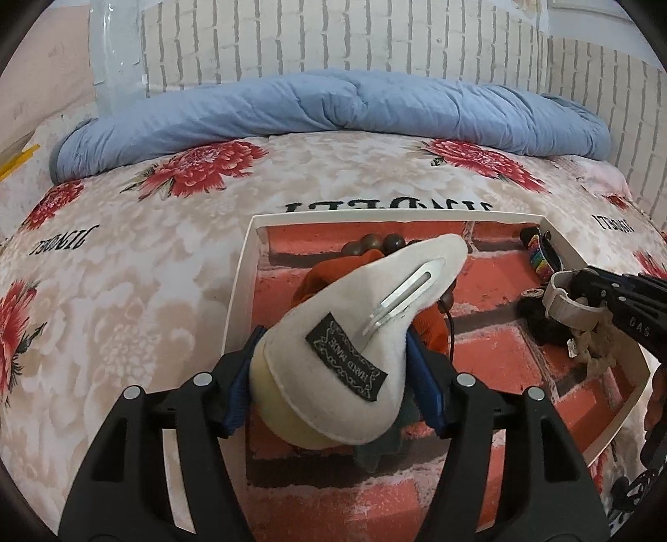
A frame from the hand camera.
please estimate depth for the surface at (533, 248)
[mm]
Its depth is about 213 millimetres.

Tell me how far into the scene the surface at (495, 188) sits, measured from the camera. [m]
0.330 metres from the camera.

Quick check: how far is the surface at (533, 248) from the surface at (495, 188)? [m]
~0.161 metres

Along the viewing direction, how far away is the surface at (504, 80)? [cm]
I'd estimate 73.9 centimetres.

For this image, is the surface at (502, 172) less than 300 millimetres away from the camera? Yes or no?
No.

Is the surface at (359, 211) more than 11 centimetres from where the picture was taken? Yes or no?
Yes.

